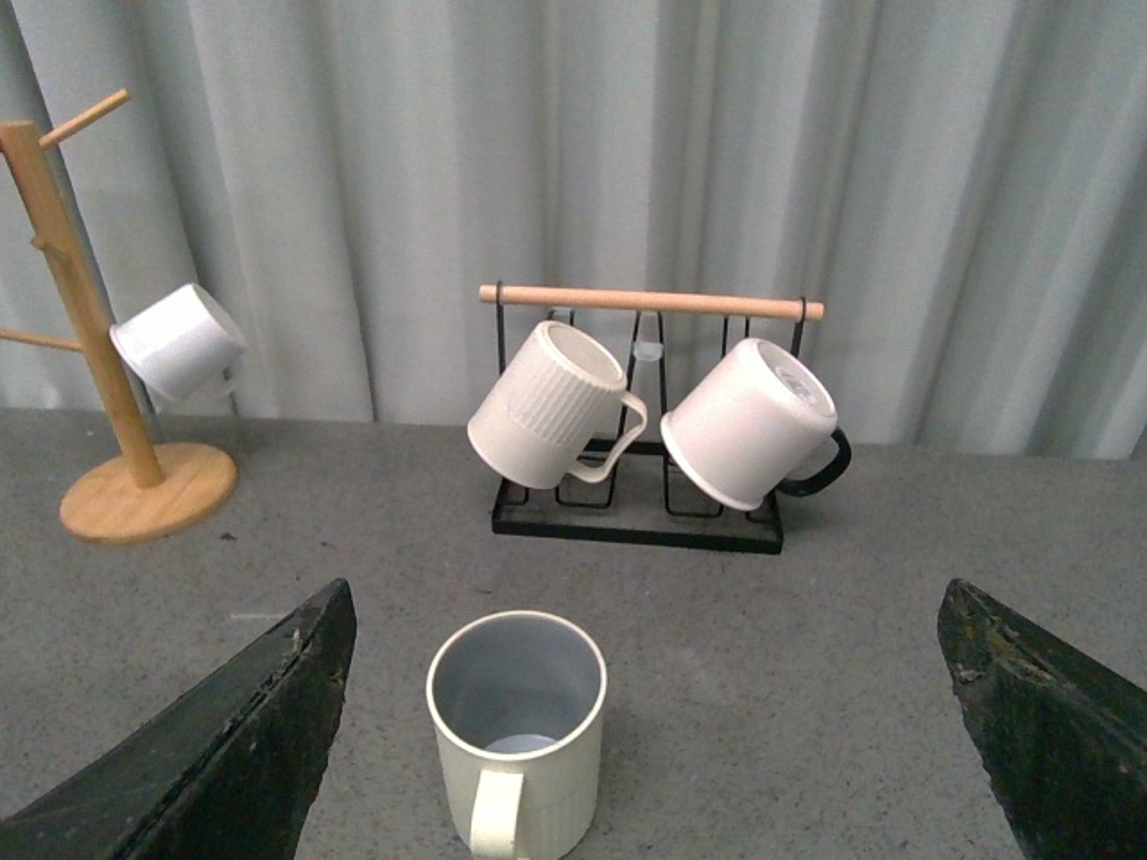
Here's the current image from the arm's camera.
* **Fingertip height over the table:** 28.2 centimetres
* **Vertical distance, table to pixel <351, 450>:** 0.0 centimetres
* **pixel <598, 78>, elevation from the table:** 30.9 centimetres
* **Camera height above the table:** 35.3 centimetres
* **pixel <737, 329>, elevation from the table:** 14.1 centimetres
